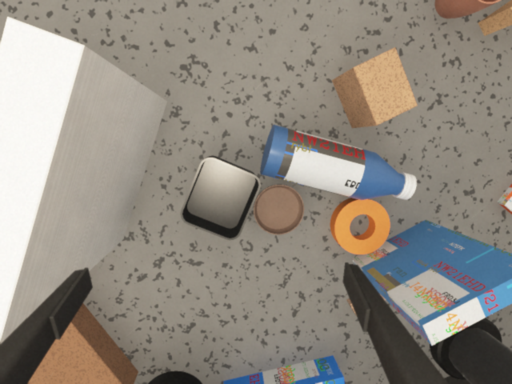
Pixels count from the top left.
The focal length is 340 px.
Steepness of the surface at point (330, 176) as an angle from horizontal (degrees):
21
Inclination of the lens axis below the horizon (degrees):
80
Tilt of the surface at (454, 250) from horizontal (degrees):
90
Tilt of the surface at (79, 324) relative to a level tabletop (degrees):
89
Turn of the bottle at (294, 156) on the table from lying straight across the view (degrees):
15
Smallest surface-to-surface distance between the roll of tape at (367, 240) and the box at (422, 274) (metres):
0.004
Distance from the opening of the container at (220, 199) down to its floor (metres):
0.043
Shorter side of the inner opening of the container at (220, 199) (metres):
0.065
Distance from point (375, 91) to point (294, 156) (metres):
0.101
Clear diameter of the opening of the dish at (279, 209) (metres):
0.058
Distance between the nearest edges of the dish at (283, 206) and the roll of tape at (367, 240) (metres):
0.038
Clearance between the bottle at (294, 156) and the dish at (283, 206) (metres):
0.010
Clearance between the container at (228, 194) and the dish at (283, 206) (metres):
0.005
